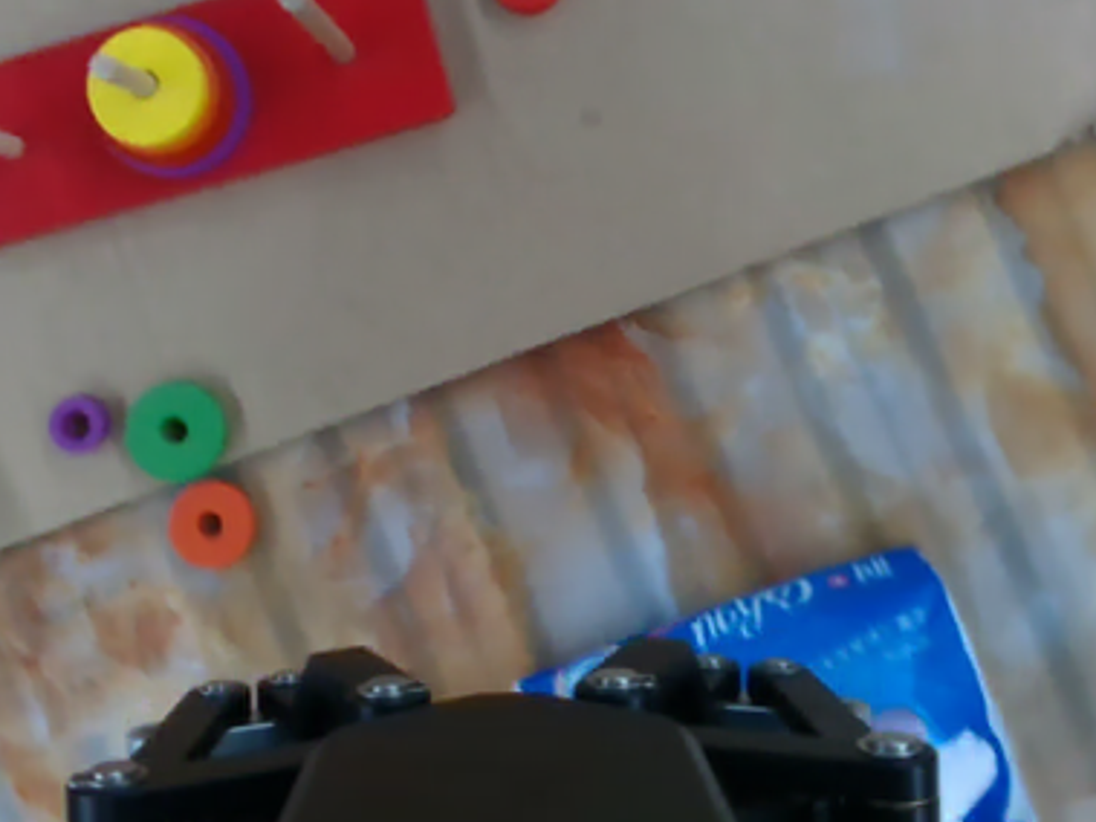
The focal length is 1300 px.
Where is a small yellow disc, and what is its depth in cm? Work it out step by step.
Position in the image: (157, 123)
Opposite edges: (109, 136), (195, 50)
Apparent size = sqrt((195 - 109)**2 + (136 - 50)**2) = 122 px
True size ~ 3.8 cm
Distance = focal length * true size / apparent size = 1300 * 3.8 / 122 = 40.5 cm
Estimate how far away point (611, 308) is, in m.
0.44
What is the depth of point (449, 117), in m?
0.44
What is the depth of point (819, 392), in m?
0.44
